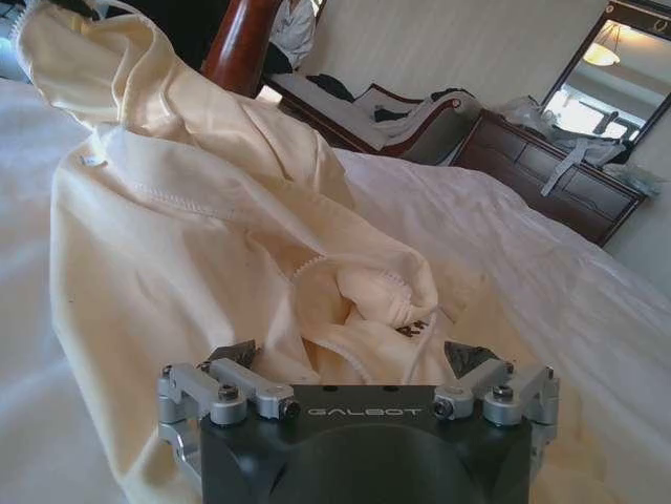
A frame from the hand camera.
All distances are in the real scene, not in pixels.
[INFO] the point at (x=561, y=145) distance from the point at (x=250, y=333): 3.00 m.
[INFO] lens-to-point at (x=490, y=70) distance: 3.28 m.
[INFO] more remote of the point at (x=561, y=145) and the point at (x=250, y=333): The point at (x=561, y=145).
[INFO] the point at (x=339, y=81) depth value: 3.97 m.
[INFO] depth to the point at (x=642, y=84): 2.73 m.
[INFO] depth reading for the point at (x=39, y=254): 0.23 m.
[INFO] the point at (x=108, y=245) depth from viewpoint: 0.23 m.
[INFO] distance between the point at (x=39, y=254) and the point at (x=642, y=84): 3.55 m.
